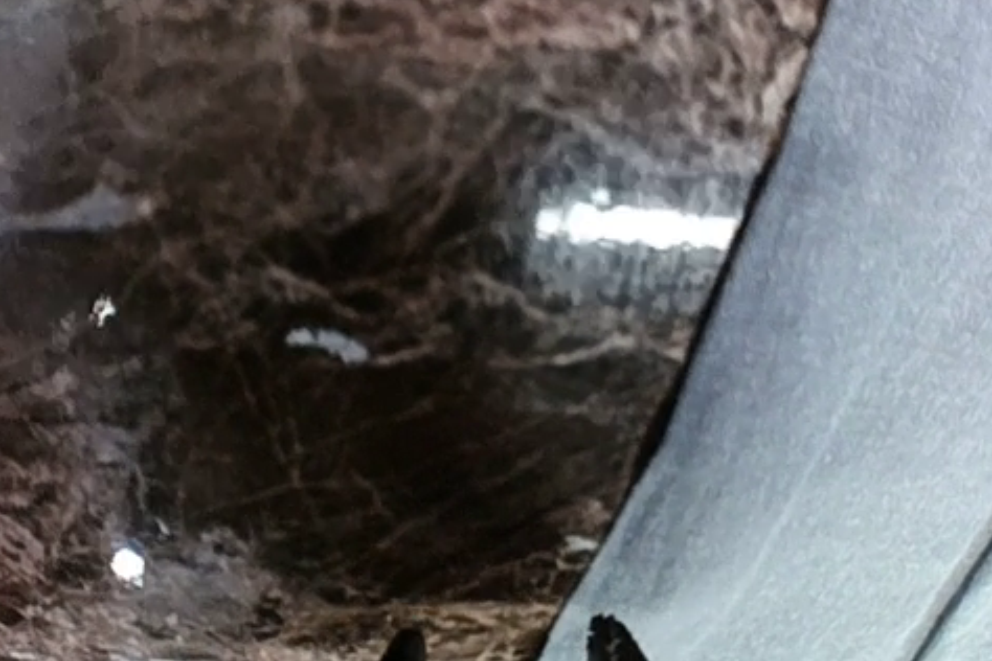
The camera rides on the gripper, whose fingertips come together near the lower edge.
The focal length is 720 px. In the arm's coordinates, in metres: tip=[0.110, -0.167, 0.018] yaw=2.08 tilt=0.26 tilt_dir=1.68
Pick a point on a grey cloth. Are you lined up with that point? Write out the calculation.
Grey cloth: pixel (953, 214)
Where the gripper would land: (497, 609)
Error right in the picture ≈ 0.063 m
Error up in the picture ≈ 0.058 m
Picture right, in the arm's axes = (cos(yaw), sin(yaw)) = (cos(2.08), sin(2.08)) = (-0.487, 0.873)
Picture up, in the arm's axes = (-sin(yaw), cos(yaw)) = (-0.873, -0.487)
Move = error right · picture right + error up · picture up = 0.063 · (-0.487, 0.873) + 0.058 · (-0.873, -0.487) = (-0.081, 0.027) m
New position = tip + move = (0.110, -0.167) + (-0.081, 0.027) = (0.029, -0.140) m
Distance to move = √((-0.081)² + 0.027²) = 0.085 m
Lined up (within 0.02 m)? 0.085 ≥ 0.02, so no
